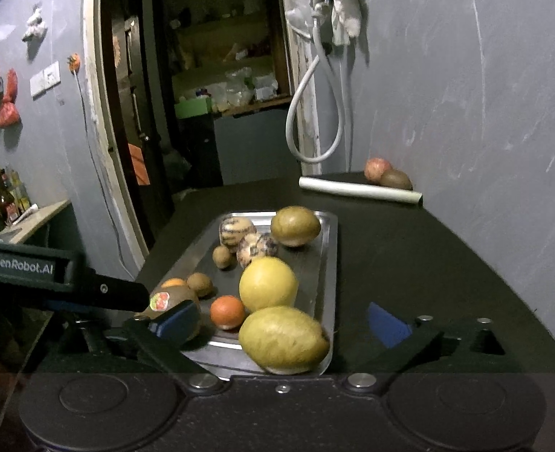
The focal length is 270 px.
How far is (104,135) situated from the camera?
79.9 cm

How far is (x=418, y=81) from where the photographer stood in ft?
1.242

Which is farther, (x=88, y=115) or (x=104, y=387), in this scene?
(x=88, y=115)

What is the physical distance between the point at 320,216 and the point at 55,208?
1.004 meters

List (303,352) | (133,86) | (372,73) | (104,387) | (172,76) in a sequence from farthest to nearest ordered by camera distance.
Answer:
(172,76)
(133,86)
(372,73)
(303,352)
(104,387)

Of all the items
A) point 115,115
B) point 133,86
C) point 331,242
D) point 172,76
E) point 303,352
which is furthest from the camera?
point 172,76

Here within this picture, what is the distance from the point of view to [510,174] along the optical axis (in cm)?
22.5

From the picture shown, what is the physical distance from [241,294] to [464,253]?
0.974 feet

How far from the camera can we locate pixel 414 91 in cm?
40.2

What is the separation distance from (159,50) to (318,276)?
2.135m

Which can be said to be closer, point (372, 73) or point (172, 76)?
point (372, 73)

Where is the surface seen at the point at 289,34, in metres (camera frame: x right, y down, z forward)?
(0.036, -0.642, 0.744)

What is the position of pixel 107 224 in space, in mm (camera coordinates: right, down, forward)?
(-681, -11, 937)

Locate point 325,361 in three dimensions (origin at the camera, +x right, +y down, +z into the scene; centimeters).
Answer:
(3.7, 10.6, 19.3)

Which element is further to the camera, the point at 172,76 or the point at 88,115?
the point at 172,76

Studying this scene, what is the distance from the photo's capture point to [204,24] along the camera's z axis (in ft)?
5.364

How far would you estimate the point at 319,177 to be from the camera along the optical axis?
64.0 centimetres

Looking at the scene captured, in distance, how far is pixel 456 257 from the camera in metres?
0.304

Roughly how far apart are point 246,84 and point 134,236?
1485 mm

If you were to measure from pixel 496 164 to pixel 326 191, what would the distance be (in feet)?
1.096

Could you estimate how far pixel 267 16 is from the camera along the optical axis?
64.63 inches

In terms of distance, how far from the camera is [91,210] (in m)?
0.901

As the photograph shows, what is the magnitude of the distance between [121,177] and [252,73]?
1432 mm
